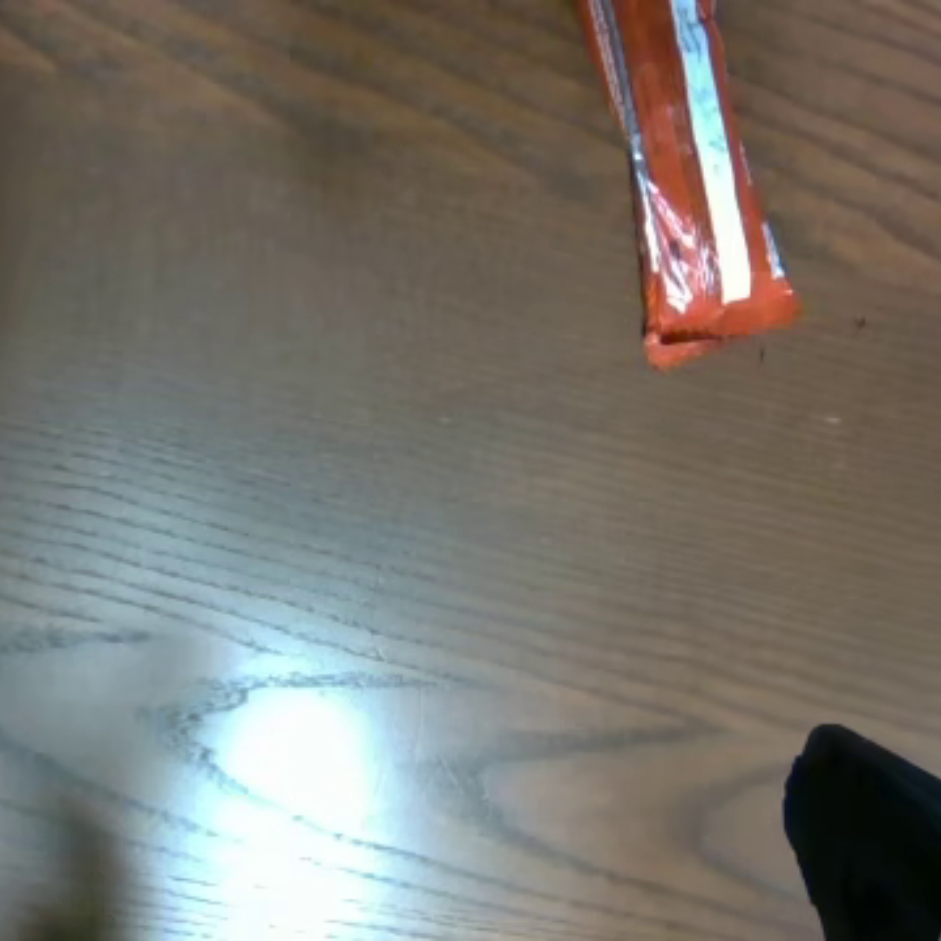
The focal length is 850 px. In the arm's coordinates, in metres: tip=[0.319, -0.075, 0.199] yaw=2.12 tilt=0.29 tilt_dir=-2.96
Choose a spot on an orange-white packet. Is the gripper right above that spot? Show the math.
Orange-white packet: at (720, 296)
Where the gripper would land: (312, 456)
Offset right in the image ≈ 0.134 m
Offset up in the image ≈ 0.058 m
Image right, in the arm's axes = (cos(yaw), sin(yaw)) = (cos(2.12), sin(2.12)) = (-0.522, 0.853)
Image up, in the arm's axes = (-sin(yaw), cos(yaw)) = (-0.853, -0.522)
Move = offset right × image right + offset up × image up = 0.134 × (-0.522, 0.853) + 0.058 × (-0.853, -0.522) = (-0.119, 0.084) m
New position = tip + move = (0.319, -0.075) + (-0.119, 0.084) = (0.200, 0.009) m
Length of the move = √((-0.119)² + 0.084²) = 0.146 m
Lined up (within 0.02 m)? 0.146 ≥ 0.02, so no
